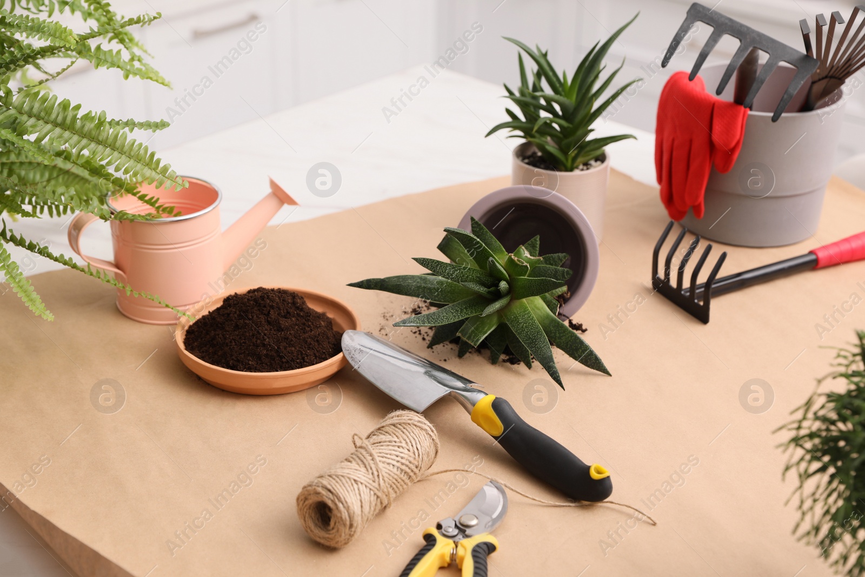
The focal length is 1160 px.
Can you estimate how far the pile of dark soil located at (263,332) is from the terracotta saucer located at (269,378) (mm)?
47

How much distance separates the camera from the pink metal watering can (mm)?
1036

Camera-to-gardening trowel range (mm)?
931

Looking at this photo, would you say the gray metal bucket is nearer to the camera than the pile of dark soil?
nope

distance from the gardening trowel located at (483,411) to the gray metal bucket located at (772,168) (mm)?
451

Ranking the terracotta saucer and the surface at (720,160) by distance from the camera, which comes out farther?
surface at (720,160)

